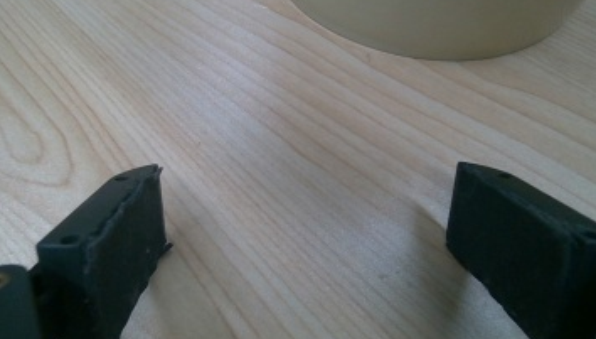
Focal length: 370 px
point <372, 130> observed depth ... 119 mm.
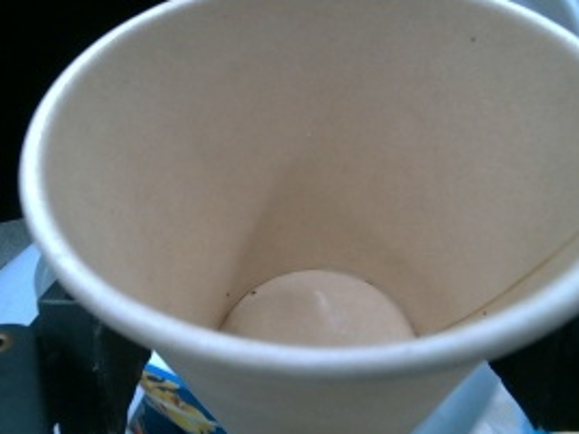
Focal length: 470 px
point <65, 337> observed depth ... 69 mm.
